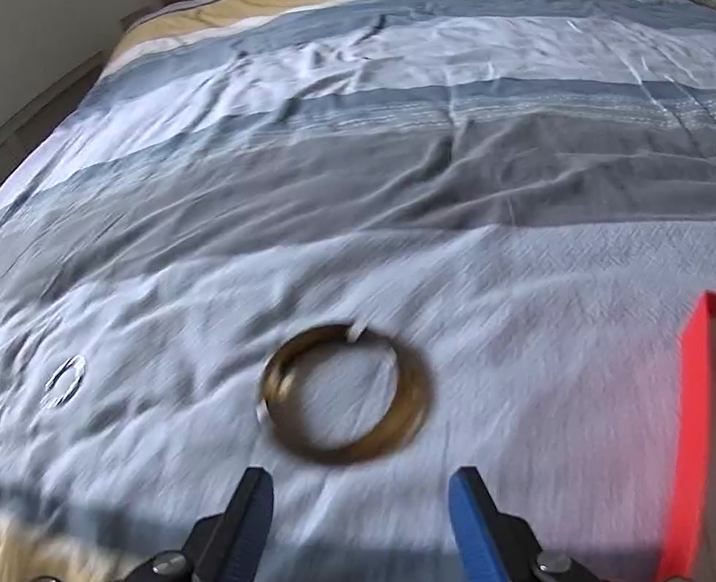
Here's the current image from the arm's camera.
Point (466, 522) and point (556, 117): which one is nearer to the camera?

Comparing how far point (466, 522) and point (556, 117) are from the camera, the nearer is point (466, 522).

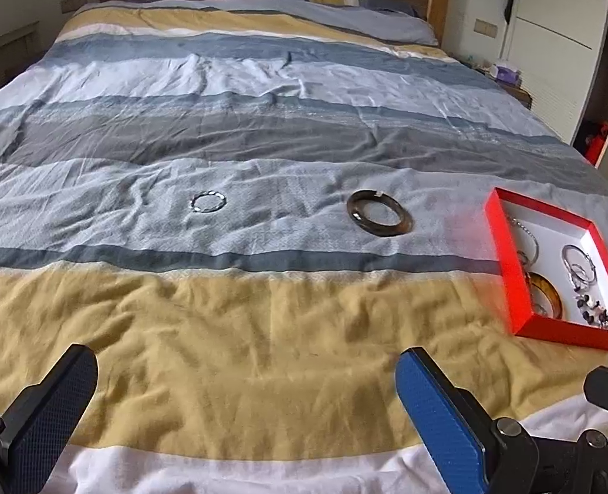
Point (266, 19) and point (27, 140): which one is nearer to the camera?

Comparing how far point (266, 19) and point (27, 140) are from the camera, the nearer is point (27, 140).

